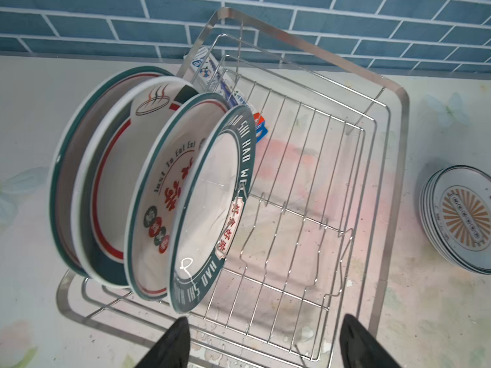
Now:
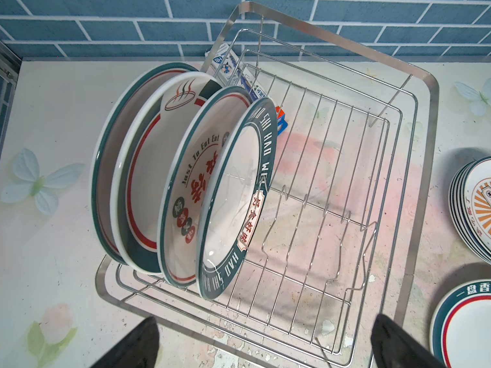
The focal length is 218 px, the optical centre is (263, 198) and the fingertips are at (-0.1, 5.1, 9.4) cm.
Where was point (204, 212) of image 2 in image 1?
[177, 220]
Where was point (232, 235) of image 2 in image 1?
[210, 243]
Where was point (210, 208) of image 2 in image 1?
[182, 216]
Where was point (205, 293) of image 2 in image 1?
[177, 306]
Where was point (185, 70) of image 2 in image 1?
[159, 74]
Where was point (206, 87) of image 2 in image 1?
[181, 92]
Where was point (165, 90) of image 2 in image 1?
[136, 94]
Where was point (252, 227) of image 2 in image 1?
[231, 234]
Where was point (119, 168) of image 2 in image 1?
[83, 173]
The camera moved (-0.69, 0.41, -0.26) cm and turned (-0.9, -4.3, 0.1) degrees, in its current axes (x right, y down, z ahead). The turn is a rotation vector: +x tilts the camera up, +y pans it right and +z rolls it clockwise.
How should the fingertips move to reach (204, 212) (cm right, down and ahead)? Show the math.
In image 1: (177, 220)
Lens distortion: small
Without the rotation = (177, 220) rotated by (0.9, 4.3, -0.1) degrees = (196, 216)
Shift in x = 196 - 204 = -8 px, too small to triangulate
Estimated depth ~ 15.2 cm
Right of the camera = (x - centre x) * depth / focal length = (204 - 263) * 15.2 / 218 = -4.1 cm
Down from the camera = (y - centre y) * depth / focal length = (212 - 198) * 15.2 / 218 = 1.0 cm
Offset = (right, down, depth) - fingertips = (-4.1, 1.0, 15.2) - (-0.1, 5.1, 9.4) = (-4.0, -4.1, 5.8) cm
Would the fingertips close on that exact spot? no
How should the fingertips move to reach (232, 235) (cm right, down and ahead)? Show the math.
In image 1: (210, 243)
Lens distortion: small
Without the rotation = (210, 243) rotated by (0.9, 4.3, -0.1) degrees = (227, 239)
Shift in x = 227 - 232 = -5 px, too small to triangulate
Estimated depth ~ 28.1 cm
Right of the camera ~ -4.0 cm
Down from the camera ~ 4.4 cm
Offset = (right, down, depth) - fingertips = (-4.0, 4.4, 28.1) - (-0.1, 5.1, 9.4) = (-3.9, -0.7, 18.7) cm
Would the fingertips close on that exact spot? no
